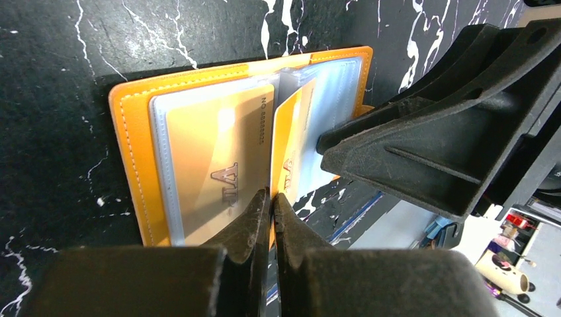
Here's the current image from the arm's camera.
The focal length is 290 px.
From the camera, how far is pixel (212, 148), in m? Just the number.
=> 0.127
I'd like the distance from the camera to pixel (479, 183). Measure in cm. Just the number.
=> 14.3
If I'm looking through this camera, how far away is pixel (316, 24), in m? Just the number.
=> 0.148
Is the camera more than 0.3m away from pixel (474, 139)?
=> no
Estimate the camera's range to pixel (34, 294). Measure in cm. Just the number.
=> 3.0
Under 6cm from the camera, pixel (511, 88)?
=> no
